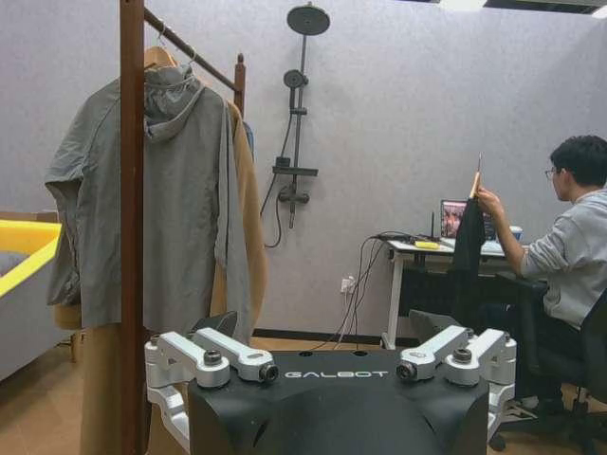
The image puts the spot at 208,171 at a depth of 0.9 metres.
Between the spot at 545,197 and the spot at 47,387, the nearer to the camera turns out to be the spot at 47,387.
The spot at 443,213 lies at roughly 2.2 metres from the camera.
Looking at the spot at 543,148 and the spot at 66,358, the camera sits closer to the spot at 66,358.
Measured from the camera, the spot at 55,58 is 2.3 metres away.
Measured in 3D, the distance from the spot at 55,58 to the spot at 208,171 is 2.1 metres.
